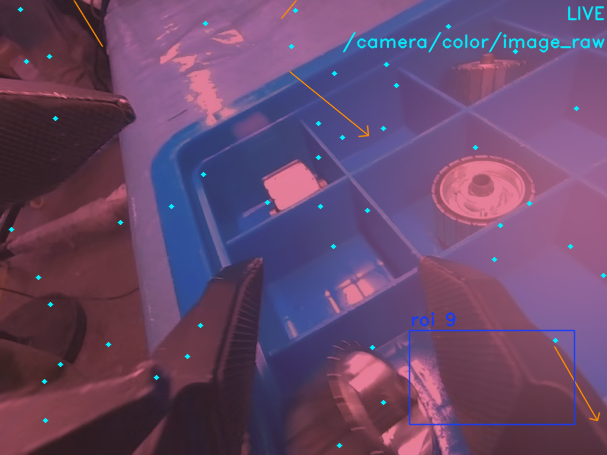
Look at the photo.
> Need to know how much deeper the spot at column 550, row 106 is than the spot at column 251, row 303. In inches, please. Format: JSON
{"result_in": 3.4}
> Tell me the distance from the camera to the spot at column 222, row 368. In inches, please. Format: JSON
{"result_in": 2.5}
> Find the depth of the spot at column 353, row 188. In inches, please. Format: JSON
{"result_in": 6.1}
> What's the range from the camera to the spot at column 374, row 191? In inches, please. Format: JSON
{"result_in": 6.5}
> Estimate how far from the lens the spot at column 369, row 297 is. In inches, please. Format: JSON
{"result_in": 4.6}
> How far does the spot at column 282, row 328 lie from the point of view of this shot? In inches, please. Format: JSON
{"result_in": 6.3}
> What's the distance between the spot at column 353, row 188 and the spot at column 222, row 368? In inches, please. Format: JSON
{"result_in": 4.2}
